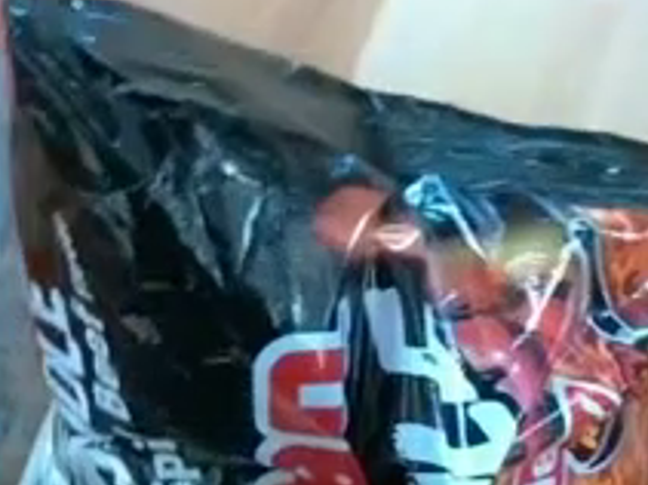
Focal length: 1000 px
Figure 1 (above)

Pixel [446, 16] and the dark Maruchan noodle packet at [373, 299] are 109 millimeters apart.
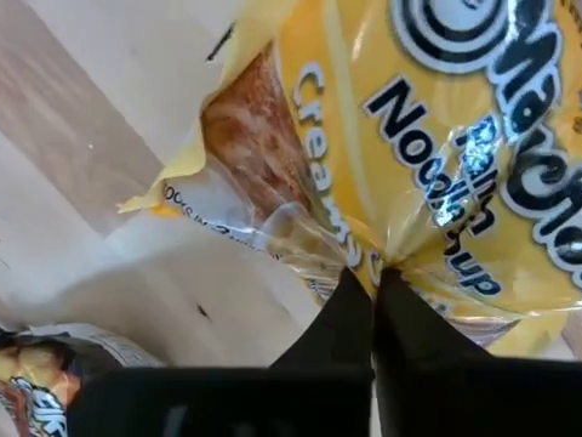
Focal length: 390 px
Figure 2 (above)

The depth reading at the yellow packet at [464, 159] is 78 millimeters.
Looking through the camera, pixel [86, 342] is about 156 millimeters away.
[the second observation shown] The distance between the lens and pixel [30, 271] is 179 millimeters.
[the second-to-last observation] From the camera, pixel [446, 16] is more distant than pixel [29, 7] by 90 millimeters.
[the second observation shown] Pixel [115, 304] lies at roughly 176 millimeters from the camera.
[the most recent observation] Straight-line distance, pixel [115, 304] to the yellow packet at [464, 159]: 157 millimeters.
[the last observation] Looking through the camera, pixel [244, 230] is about 103 millimeters away.
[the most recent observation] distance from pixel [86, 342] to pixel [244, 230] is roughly 96 millimeters
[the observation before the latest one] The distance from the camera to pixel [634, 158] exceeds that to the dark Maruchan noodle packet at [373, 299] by 40 millimeters.
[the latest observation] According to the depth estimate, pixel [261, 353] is 170 millimeters from the camera.
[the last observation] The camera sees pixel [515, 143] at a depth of 76 millimeters.
